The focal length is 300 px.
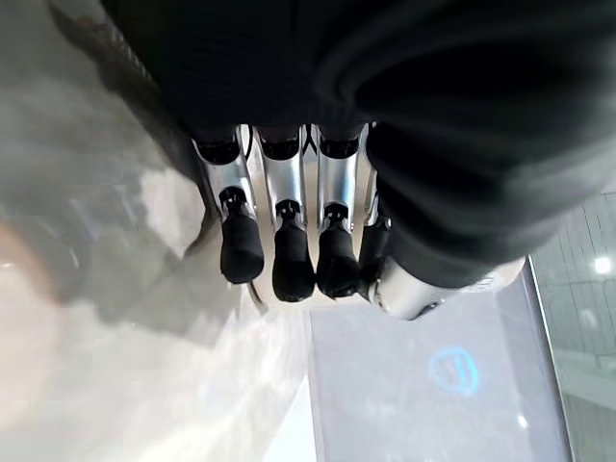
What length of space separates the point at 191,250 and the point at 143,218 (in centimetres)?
2.7

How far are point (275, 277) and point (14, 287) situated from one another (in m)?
0.09

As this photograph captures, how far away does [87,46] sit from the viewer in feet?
0.21

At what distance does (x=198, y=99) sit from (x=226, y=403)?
0.12m

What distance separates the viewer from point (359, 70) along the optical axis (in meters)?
0.05

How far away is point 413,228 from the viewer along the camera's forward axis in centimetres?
7.1

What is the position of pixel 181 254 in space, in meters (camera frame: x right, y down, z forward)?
(-0.043, 0.002, 0.098)

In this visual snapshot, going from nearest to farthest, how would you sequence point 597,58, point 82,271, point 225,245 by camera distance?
point 597,58, point 82,271, point 225,245

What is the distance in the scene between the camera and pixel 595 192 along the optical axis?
5.0 cm

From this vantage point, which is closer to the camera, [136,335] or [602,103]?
[602,103]

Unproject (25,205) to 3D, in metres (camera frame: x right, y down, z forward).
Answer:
(-0.048, -0.007, 0.049)

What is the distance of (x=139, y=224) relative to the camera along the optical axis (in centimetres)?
7.8

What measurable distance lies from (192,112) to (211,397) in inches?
4.00

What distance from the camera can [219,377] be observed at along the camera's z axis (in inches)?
4.86

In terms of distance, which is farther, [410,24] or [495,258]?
[495,258]

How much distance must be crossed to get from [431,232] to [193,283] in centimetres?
8.0

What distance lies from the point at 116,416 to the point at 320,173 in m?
0.10

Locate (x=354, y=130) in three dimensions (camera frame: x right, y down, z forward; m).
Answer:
(0.015, -0.043, 0.109)

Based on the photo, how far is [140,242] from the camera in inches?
3.05

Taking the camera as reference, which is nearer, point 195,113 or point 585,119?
point 585,119

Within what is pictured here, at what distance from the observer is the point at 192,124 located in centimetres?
7.5

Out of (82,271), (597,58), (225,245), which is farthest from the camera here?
(225,245)

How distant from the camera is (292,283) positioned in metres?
0.13
